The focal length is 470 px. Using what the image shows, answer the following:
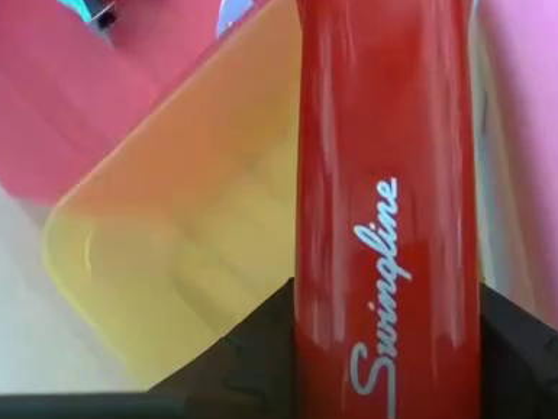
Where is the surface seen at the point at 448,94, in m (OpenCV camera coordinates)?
(0.027, -0.018, 0.073)

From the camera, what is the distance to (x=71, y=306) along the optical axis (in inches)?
8.82

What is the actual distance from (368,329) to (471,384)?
19 millimetres

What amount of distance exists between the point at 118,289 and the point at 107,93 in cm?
9.8

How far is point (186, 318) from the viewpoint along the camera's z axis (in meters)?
0.212

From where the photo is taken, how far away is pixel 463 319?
0.223 ft

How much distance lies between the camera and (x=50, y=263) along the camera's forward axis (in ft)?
0.757

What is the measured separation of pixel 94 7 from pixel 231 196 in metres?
0.109

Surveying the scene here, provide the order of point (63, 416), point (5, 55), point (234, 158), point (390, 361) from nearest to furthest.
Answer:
1. point (63, 416)
2. point (390, 361)
3. point (234, 158)
4. point (5, 55)

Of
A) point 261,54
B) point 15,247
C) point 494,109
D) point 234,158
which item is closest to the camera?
point 494,109

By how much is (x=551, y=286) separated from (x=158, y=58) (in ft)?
0.673

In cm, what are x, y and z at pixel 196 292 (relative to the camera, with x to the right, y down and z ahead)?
(-3.6, 3.7, 21.3)

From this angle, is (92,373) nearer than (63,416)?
No

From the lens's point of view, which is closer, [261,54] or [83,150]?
[261,54]

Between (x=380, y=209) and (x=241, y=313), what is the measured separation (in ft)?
0.483

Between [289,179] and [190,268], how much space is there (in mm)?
60

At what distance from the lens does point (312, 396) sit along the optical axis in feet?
0.227

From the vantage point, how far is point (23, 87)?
25.5 centimetres

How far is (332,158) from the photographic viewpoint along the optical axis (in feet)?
0.242

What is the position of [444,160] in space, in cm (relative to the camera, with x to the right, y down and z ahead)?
(2.6, -0.8, 7.1)

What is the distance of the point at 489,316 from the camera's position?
0.257ft

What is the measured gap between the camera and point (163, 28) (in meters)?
0.246
